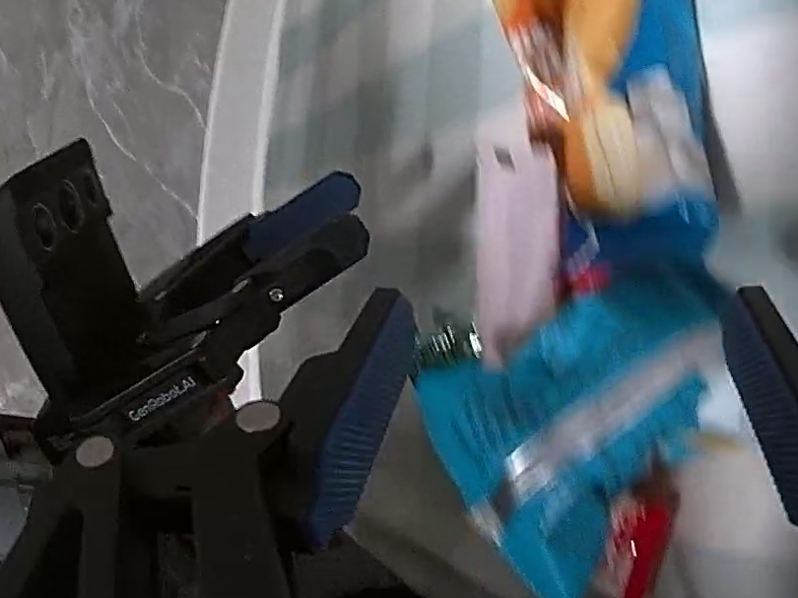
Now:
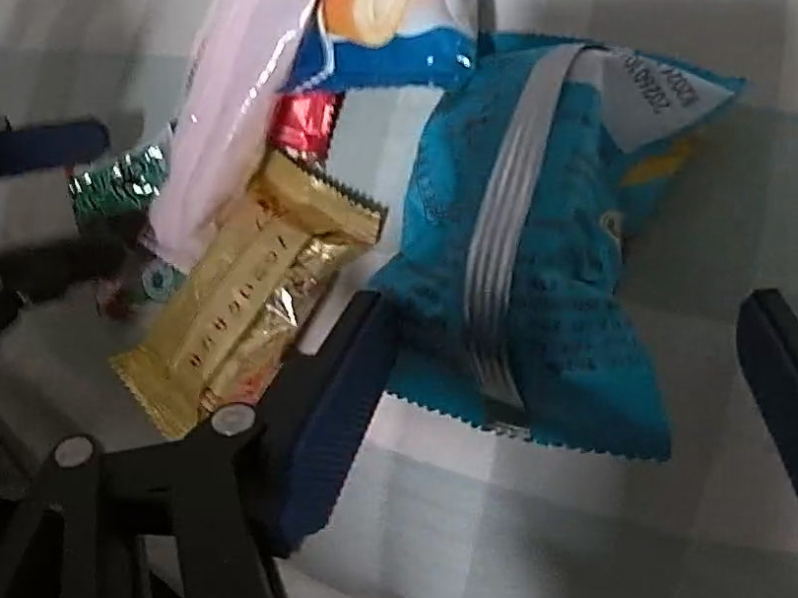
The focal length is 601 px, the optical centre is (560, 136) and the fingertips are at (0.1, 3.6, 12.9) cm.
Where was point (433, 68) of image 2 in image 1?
[683, 237]
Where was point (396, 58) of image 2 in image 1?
[649, 236]
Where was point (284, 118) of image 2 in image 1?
[568, 296]
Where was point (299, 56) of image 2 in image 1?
[563, 240]
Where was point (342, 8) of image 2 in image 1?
[587, 196]
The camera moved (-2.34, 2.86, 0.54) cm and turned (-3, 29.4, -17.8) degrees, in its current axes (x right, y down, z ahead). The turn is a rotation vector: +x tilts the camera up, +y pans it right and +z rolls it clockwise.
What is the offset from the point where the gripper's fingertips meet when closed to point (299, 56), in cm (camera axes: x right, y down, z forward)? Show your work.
Same point in image 1: (563, 240)
Lens distortion: significant, but it mostly cancels in the depth
With the camera's turn undone = (563, 240) rotated by (3, -29.4, 17.8) degrees = (198, 163)
Parallax in y = 163 - 56 = 107 px
Pixels from centre = 163 - 136 = 27 px
Depth = (focal length · move down - pixels from centre · move ahead) / parallax = (601 · 2.86 - 27 · 0.54) / 107 = (1718.86 - 14.58) / 107 = 1704.28 / 107 = 15.9 cm
Right of the camera ≈ -7.5 cm
Down from the camera ≈ -2.3 cm
From the fingertips = (right, down, depth) - fingertips = (-7.5, -2.3, 15.9) - (0.1, 3.6, 12.9) = (-7.6, -5.9, 3.0) cm
Would the fingertips close on that exact spot? no
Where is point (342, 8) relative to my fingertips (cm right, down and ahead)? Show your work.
Same point in image 1: (587, 196)
Lens distortion: significant, but it mostly cancels in the depth
With the camera's turn undone = (587, 196) rotated by (3, -29.4, 17.8) degrees = (244, 123)
Parallax in y = 123 - 8 = 115 px
Pixels from centre = 123 - 136 = -13 px
Depth = (focal length · move down - pixels from centre · move ahead) / parallax = (601 · 2.86 - (-13) · 0.54) / 115 = (1718.86 - (-7.02)) / 115 = 1725.88 / 115 = 15.0 cm
Right of the camera ≈ -5.8 cm
Down from the camera ≈ -3.4 cm
From the fingertips = (right, down, depth) - fingertips = (-5.8, -3.4, 15.0) - (0.1, 3.6, 12.9) = (-5.9, -7.0, 2.1) cm
Would the fingertips close on that exact spot? no
